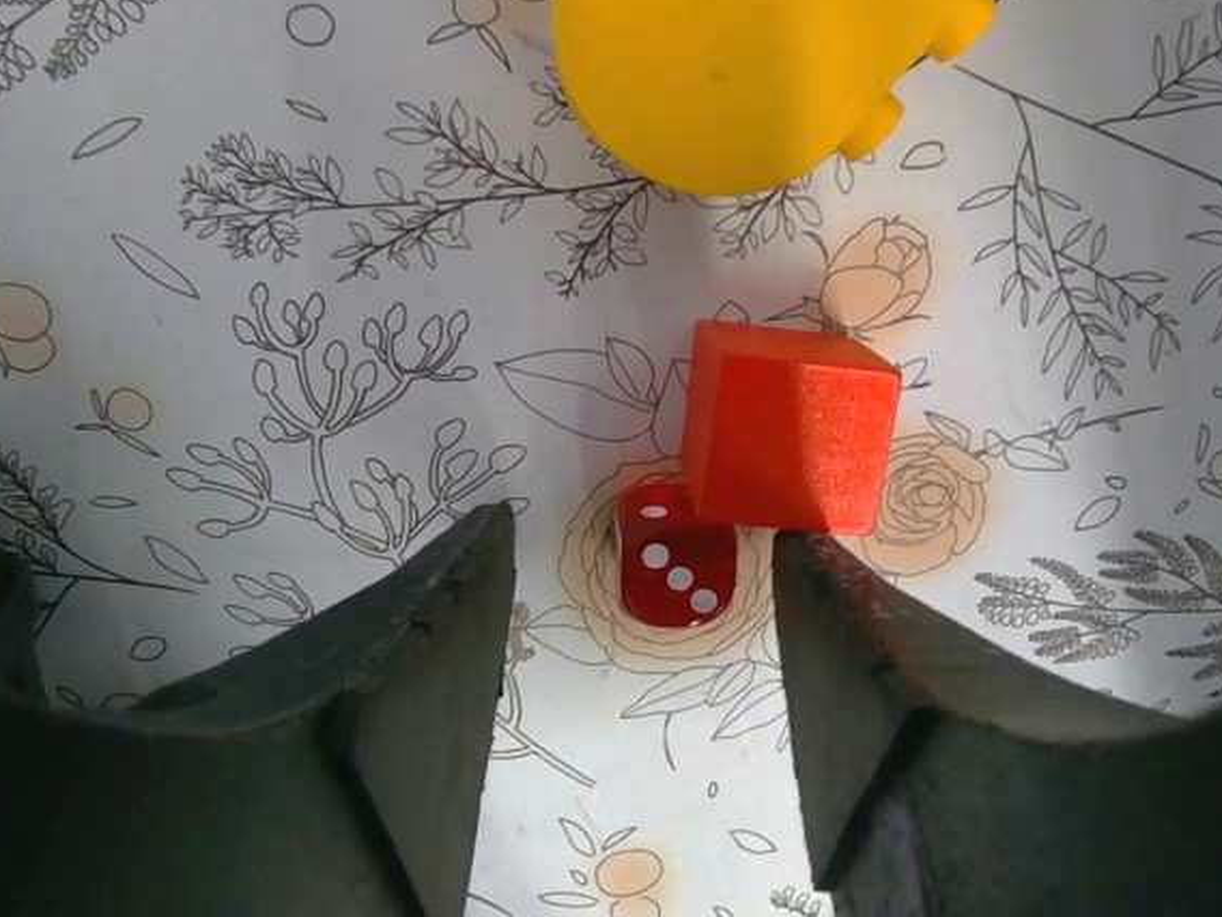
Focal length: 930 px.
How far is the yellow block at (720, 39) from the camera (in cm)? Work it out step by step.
True span ≈ 4.9 cm
Opposite edges: (556, 39), (973, 39)
Span in pixels = 973 − 556 = 417 px
Distance from the camera = focal length × true span ÷ span in pixels = 930 × 4.9 ÷ 417 = 10.9 cm
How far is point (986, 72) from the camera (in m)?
0.14
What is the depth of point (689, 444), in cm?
13.9
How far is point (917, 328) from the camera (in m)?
0.15
